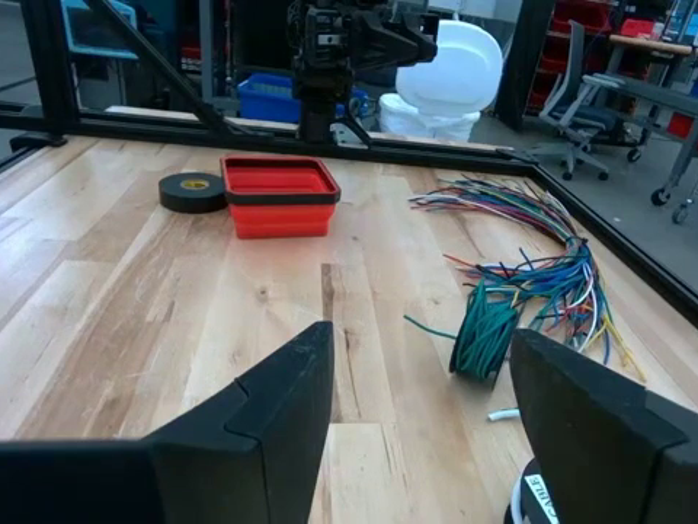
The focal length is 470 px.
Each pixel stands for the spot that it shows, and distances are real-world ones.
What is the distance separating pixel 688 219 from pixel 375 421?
3518 millimetres

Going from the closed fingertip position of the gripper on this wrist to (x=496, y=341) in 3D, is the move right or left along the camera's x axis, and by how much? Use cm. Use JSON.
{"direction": "right", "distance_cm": 8.1}

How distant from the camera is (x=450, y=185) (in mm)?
695

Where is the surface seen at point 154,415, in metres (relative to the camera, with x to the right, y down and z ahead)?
(-0.115, 0.092, 0.288)

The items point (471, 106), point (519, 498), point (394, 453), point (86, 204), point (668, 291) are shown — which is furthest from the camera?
point (471, 106)

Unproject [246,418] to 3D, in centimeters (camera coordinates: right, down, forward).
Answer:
(-1.4, 2.1, 6.4)

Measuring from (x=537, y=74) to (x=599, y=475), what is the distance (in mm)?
5181

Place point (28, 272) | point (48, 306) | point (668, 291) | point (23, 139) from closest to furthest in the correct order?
1. point (48, 306)
2. point (28, 272)
3. point (668, 291)
4. point (23, 139)

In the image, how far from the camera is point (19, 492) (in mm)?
37

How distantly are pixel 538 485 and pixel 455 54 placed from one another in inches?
74.36

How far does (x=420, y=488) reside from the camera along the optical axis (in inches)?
10.25

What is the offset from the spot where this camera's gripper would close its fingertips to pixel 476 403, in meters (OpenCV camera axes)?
(0.070, 0.079, 0.211)

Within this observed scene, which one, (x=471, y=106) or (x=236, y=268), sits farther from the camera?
(x=471, y=106)

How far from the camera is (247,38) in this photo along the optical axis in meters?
3.249

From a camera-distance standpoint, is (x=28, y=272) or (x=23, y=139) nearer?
(x=28, y=272)

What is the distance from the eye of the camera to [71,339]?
33.8cm

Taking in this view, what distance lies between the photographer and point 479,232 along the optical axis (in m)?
0.568

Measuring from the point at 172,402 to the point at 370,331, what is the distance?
15.4cm

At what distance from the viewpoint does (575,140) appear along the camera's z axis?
3.586 meters

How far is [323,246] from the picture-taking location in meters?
0.494

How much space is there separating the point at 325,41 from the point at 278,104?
5.363 ft

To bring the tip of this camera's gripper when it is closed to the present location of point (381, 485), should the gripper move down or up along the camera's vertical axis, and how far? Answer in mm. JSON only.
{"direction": "down", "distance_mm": 105}

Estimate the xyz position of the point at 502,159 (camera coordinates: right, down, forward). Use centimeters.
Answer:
(26.8, -17.8, 80.2)

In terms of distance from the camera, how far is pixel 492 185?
683mm

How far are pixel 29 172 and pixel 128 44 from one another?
0.214 meters

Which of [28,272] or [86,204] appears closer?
[28,272]

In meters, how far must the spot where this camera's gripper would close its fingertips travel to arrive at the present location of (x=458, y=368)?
0.235
